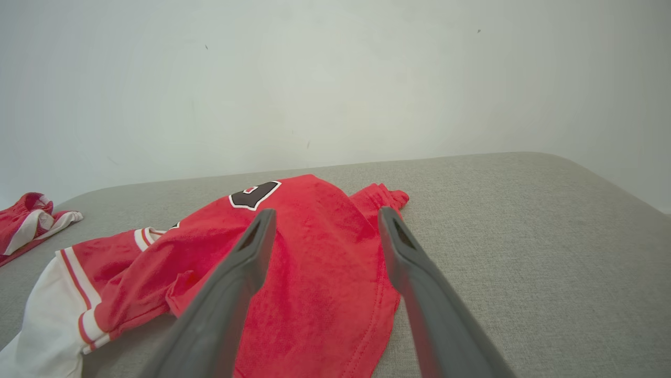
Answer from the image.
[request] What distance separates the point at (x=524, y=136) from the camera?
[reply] 585 mm.
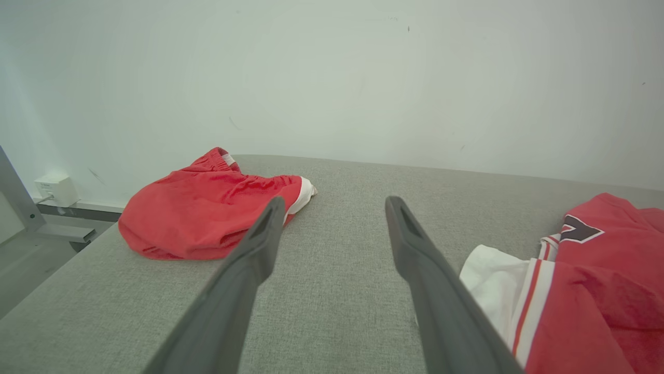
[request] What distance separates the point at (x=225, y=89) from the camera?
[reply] 611 mm.
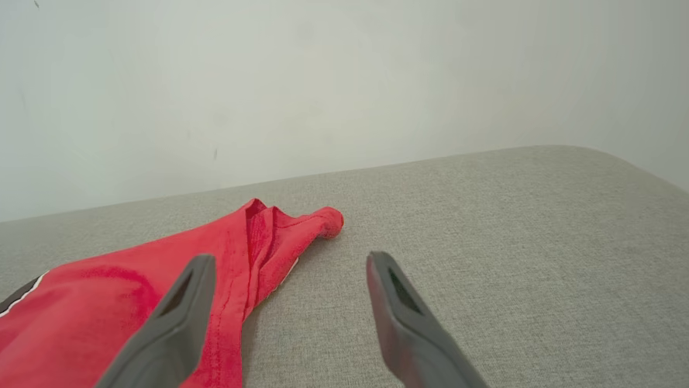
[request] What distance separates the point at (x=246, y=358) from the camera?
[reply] 205 mm.
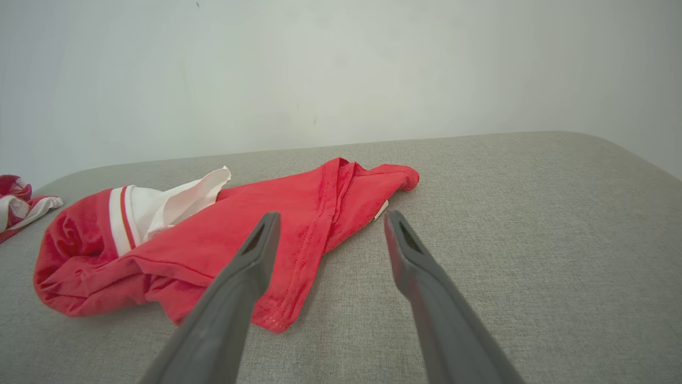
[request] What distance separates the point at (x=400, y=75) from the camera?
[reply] 520 mm.
